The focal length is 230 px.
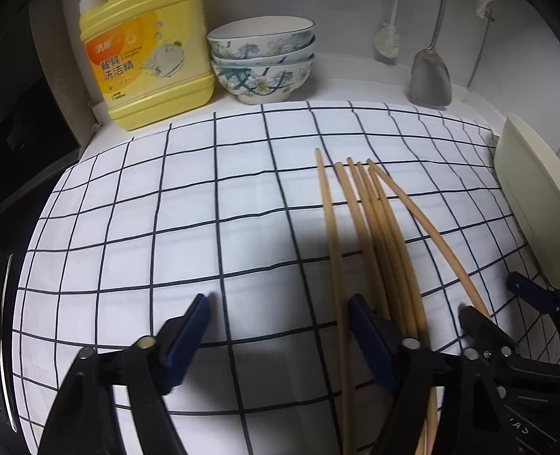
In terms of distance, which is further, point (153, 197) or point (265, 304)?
point (153, 197)

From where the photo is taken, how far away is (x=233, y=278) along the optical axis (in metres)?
0.127

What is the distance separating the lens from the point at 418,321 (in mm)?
109

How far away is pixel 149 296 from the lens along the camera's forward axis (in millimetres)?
119

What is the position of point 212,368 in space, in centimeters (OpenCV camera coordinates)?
(-3.5, 7.3, 9.9)

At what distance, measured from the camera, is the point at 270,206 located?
15.5cm

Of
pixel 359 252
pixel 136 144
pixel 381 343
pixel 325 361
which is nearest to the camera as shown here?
pixel 381 343

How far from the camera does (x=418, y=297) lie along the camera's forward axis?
11.8 cm

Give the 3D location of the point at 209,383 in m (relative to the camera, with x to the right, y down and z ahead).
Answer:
(-0.037, 0.081, 0.094)

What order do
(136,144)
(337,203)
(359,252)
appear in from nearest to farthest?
1. (359,252)
2. (337,203)
3. (136,144)

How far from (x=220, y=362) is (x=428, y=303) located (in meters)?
0.129

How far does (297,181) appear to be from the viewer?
0.168 meters

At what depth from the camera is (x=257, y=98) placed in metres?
0.221

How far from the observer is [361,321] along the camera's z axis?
91mm

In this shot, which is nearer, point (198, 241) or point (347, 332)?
point (347, 332)

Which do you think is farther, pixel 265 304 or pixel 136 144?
pixel 136 144

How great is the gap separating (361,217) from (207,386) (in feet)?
0.460

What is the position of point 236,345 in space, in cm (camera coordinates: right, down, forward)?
(-2.3, 6.1, 10.7)

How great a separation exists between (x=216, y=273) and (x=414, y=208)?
0.497 ft

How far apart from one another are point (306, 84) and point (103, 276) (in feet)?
1.094

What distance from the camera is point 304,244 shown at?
0.139 meters

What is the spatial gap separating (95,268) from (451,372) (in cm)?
21.3

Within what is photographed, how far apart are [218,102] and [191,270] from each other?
221 mm
